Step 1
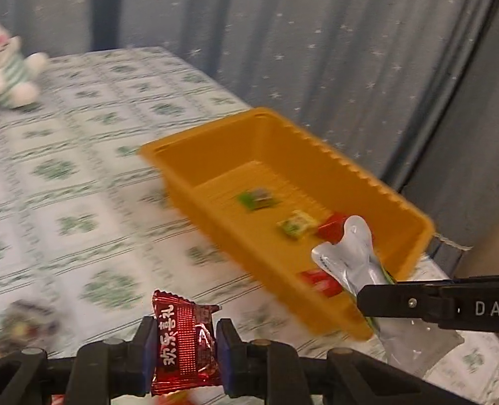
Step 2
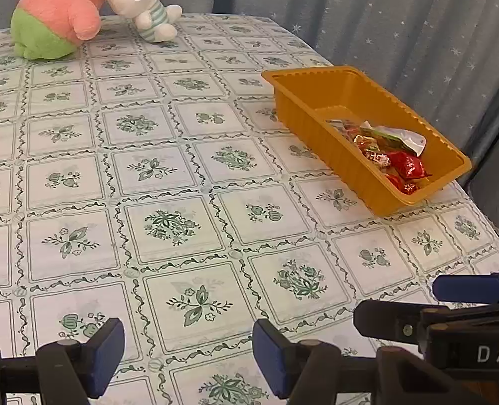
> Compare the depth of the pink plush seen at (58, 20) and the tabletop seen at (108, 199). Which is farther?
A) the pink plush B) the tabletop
A)
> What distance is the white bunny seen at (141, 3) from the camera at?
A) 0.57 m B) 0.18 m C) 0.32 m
A)
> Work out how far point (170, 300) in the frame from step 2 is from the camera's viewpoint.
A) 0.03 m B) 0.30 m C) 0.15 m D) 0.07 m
B)
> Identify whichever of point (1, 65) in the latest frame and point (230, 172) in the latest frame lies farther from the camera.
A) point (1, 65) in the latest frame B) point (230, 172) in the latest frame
A)
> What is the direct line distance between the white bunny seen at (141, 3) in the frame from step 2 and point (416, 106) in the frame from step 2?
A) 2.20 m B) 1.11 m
B)
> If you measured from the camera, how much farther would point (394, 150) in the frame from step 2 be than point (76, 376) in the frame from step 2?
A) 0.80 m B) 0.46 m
B)
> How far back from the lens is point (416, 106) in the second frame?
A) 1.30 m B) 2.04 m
A)
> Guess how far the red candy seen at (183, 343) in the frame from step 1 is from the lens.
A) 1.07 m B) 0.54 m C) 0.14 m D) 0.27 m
C)
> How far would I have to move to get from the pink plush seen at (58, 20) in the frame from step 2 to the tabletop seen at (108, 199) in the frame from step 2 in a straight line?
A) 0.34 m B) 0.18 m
A)
